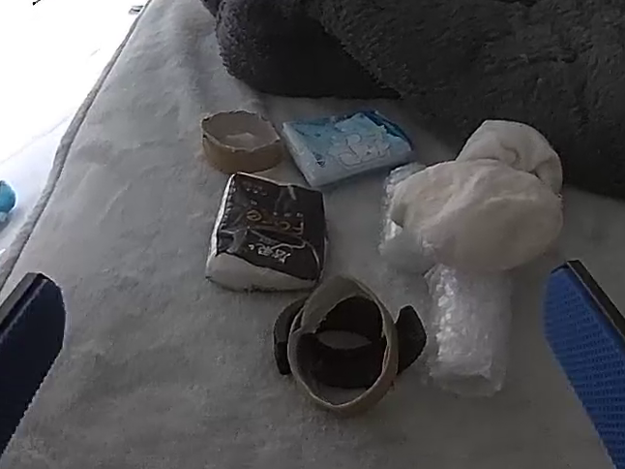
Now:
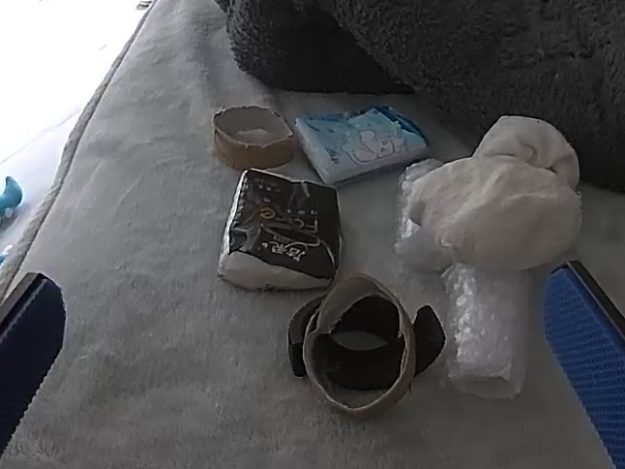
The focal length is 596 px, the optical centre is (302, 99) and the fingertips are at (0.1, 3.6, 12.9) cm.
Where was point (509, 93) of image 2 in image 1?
[492, 97]
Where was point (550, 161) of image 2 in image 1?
[533, 164]
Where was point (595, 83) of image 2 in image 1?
[577, 87]
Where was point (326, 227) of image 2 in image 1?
[312, 229]
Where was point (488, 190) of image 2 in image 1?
[468, 192]
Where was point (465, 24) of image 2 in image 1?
[449, 30]
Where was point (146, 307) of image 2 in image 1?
[134, 309]
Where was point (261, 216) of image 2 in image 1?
[248, 219]
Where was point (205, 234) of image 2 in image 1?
[192, 237]
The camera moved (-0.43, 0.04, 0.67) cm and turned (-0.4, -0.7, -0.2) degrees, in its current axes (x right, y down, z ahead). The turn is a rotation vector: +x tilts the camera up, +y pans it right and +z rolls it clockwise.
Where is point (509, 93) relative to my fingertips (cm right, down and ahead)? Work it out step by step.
Match in image 1: (492, 97)
Lens distortion: small
With the camera's turn undone = (492, 97) rotated by (0.4, 0.7, 0.2) degrees = (500, 94)
Disparity in x = 500 - 509 = -9 px, too small to triangulate
Estimated depth ≈ 34.5 cm
Right of the camera ≈ 12.5 cm
Down from the camera ≈ -0.3 cm
Offset = (right, down, depth) - fingertips = (12.5, -0.3, 34.5) - (0.1, 3.6, 12.9) = (12.4, -3.9, 21.6) cm
If I closed now, would that point be between the fingertips? no
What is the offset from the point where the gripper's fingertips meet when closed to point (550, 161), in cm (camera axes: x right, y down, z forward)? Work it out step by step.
Match in image 1: (533, 164)
Lens distortion: too large to triangulate
Estimated depth ≈ 30.7 cm
Right of the camera ≈ 13.7 cm
Down from the camera ≈ 3.4 cm
Offset = (right, down, depth) - fingertips = (13.7, 3.4, 30.7) - (0.1, 3.6, 12.9) = (13.6, -0.2, 17.8) cm
If I closed now, would that point be between the fingertips? no
